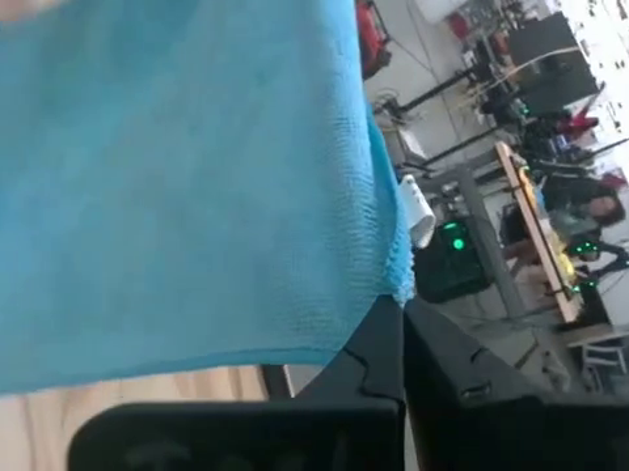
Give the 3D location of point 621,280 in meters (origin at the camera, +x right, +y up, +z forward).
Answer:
(3.041, -0.449, 3.900)

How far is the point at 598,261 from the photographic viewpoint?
9.563 feet

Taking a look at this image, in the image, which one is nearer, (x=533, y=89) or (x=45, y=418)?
(x=45, y=418)

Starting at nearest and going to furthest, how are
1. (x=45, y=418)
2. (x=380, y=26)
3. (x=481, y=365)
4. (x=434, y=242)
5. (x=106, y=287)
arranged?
(x=481, y=365)
(x=106, y=287)
(x=45, y=418)
(x=434, y=242)
(x=380, y=26)

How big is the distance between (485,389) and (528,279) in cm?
341.2

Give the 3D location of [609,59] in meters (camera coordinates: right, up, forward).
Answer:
(2.803, 1.677, 3.755)

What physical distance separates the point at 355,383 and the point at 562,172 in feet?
12.330

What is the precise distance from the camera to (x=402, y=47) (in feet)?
13.231

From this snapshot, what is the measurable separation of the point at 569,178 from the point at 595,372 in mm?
2314

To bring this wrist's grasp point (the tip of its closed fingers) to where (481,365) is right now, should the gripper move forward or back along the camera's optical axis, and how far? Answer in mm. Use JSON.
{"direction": "back", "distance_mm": 42}

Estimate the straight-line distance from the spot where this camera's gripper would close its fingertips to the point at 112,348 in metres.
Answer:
0.124

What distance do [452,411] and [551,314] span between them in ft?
10.165

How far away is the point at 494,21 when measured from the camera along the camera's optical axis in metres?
4.005

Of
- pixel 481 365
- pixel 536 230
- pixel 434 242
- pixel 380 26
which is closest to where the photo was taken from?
pixel 481 365

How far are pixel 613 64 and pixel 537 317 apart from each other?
2742 millimetres

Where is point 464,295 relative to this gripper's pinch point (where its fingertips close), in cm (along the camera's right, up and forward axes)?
(99.6, -38.5, 268.2)

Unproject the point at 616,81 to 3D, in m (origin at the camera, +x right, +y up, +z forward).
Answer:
(2.866, 1.465, 3.749)

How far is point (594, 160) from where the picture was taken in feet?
12.088

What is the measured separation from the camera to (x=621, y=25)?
12.034 feet

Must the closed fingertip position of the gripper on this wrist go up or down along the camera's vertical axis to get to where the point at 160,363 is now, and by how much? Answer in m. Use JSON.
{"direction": "down", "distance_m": 0.028}

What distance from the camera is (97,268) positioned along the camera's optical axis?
0.194 meters

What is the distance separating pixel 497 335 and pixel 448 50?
9.605 feet

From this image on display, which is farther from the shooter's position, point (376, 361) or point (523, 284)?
point (523, 284)

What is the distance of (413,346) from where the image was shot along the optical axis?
0.081 meters

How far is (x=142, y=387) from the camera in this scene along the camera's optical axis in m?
0.423

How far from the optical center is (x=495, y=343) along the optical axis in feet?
11.277

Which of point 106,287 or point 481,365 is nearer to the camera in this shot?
point 481,365
